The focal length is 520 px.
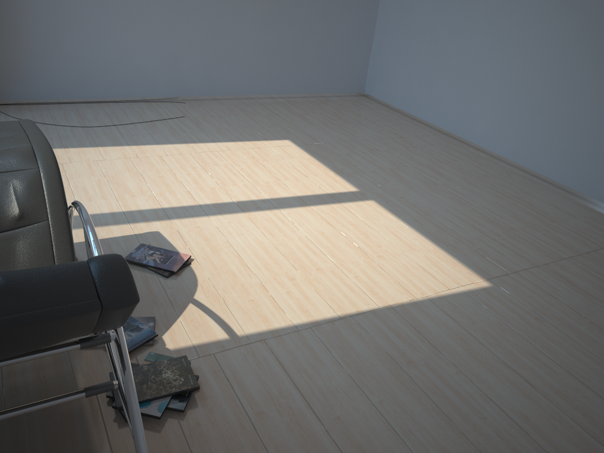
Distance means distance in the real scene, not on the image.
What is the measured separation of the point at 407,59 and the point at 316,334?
4598 mm

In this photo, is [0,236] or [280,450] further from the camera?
[0,236]

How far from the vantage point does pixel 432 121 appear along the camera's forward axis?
236 inches

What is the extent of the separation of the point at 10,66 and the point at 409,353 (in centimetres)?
455

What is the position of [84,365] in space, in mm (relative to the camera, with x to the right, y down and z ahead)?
(-903, 580, 2173)

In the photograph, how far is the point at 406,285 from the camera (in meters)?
3.00

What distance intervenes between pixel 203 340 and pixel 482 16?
14.5 ft

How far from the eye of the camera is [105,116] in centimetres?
504

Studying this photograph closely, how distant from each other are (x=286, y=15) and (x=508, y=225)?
3.62 m

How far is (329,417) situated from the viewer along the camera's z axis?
6.82ft

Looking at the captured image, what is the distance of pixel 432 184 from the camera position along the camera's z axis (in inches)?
175

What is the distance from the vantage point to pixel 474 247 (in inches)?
138

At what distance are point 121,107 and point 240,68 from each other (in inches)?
56.6

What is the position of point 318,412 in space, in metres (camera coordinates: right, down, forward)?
(0.06, 0.74, 2.09)

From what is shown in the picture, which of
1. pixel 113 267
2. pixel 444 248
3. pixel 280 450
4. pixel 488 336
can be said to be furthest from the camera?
pixel 444 248

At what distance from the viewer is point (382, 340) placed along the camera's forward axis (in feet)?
8.32

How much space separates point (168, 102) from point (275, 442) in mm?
4546

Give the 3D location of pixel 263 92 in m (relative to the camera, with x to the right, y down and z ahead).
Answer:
(-0.46, -1.61, 6.29)

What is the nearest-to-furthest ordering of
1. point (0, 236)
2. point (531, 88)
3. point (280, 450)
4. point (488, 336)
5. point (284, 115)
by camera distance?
point (280, 450), point (0, 236), point (488, 336), point (531, 88), point (284, 115)

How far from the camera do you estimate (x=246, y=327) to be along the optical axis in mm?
2506

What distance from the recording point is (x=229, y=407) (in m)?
2.07

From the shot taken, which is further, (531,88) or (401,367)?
(531,88)

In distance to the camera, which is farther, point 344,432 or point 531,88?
point 531,88
